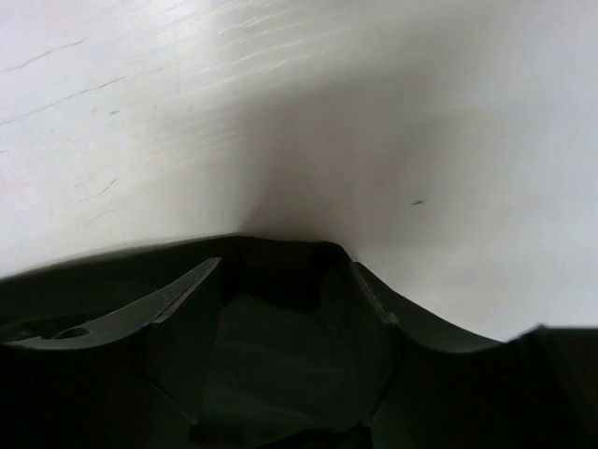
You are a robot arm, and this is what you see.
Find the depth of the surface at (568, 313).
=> 198mm
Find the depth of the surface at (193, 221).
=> 161mm
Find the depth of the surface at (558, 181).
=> 143mm
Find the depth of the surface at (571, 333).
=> 35mm
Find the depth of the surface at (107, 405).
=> 63mm
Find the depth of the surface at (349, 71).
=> 118mm
